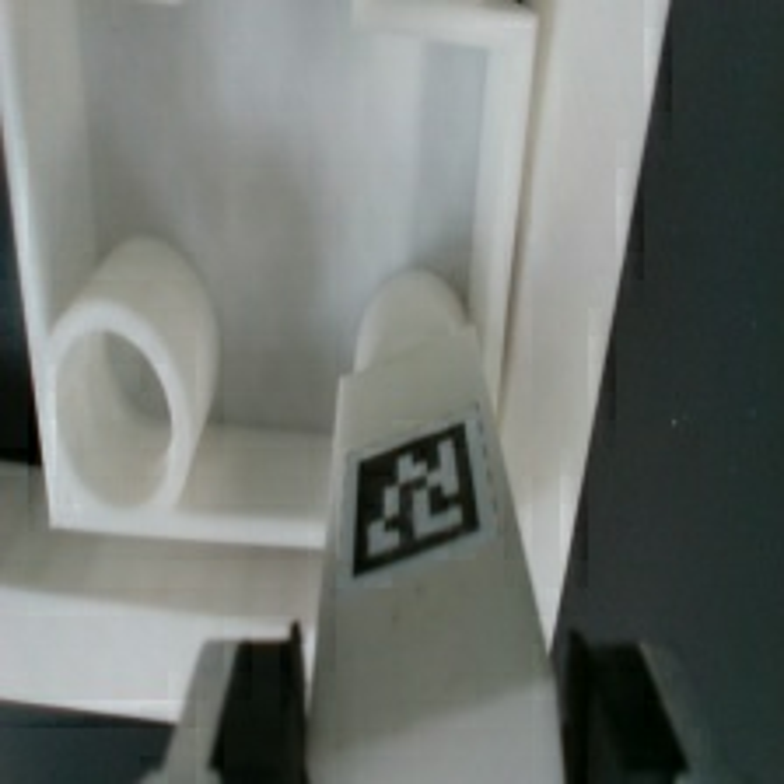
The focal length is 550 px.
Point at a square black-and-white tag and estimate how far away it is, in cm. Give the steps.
Pixel: (421, 495)
Opposite edges: (343, 523), (487, 469)
Size in pixels = sqrt((487 - 343)^2 + (523 - 469)^2) = 154 px
Real size ≈ 2.6 cm
Distance = focal length * real size / size in pixels = 550 * 2.6 / 154 = 9.3 cm
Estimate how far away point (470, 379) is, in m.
0.111
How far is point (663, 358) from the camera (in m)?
0.157
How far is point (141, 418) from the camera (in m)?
0.140
